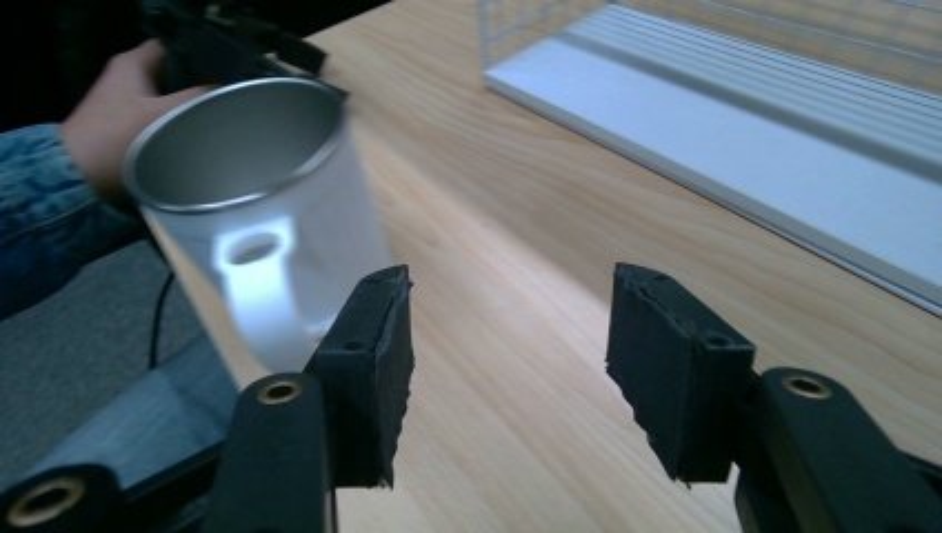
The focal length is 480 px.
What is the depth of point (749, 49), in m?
0.349
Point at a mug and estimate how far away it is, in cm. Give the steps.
Pixel: (249, 229)
Edges: (200, 267), (354, 146)
Size in pixels = √((354 - 200)² + (267 - 146)²) = 196 px
True size ≈ 7.4 cm
Depth = focal length · true size / size in pixels = 480 · 7.4 / 196 = 18.1 cm
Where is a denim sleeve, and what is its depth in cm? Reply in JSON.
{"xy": [63, 227], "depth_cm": 30.3}
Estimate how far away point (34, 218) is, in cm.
29.3
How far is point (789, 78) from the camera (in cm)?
32.1
